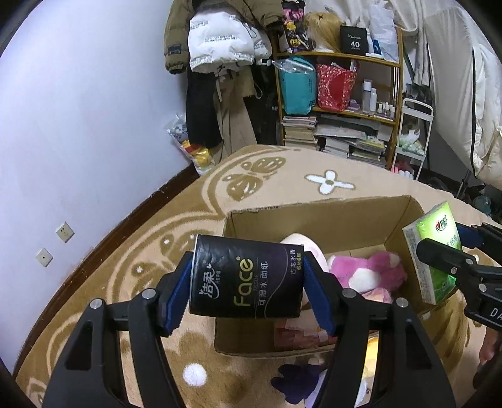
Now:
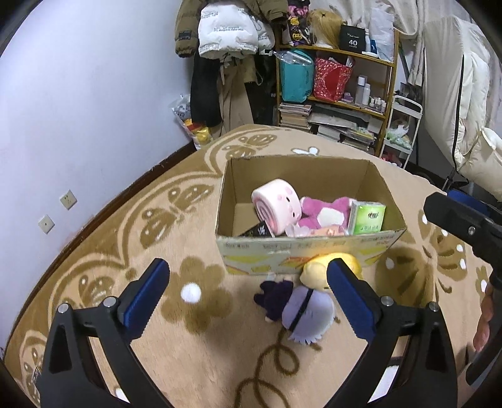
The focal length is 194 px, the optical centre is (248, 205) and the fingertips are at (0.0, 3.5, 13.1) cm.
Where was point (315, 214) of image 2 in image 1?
[347, 277]
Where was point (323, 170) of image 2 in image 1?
[354, 215]
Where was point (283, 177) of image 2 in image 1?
[303, 231]
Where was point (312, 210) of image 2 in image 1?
[344, 273]
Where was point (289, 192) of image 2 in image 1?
[314, 254]
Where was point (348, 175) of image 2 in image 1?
[384, 216]
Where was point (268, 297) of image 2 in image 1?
[288, 386]
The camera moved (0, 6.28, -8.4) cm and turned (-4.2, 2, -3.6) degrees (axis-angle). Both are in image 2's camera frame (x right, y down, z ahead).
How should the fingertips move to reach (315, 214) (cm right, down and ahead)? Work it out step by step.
Same point in image 1: (347, 277)
Lens distortion: too large to triangulate
Estimated depth ≈ 29.5 cm
Right of the camera ≈ 10.7 cm
Down from the camera ≈ 1.5 cm
Offset = (right, down, depth) − fingertips = (10.7, 1.5, 29.5) − (0.0, 3.5, 13.1) = (10.7, -2.0, 16.4) cm
Between the fingers? no
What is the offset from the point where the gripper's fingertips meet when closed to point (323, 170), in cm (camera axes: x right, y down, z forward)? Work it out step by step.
Same point in image 1: (354, 215)
Lens distortion: too large to triangulate
Estimated depth ≈ 30.1 cm
Right of the camera ≈ 12.5 cm
Down from the camera ≈ -5.7 cm
Offset = (right, down, depth) − fingertips = (12.5, -5.7, 30.1) − (0.0, 3.5, 13.1) = (12.5, -9.2, 17.0) cm
Between the fingers? no
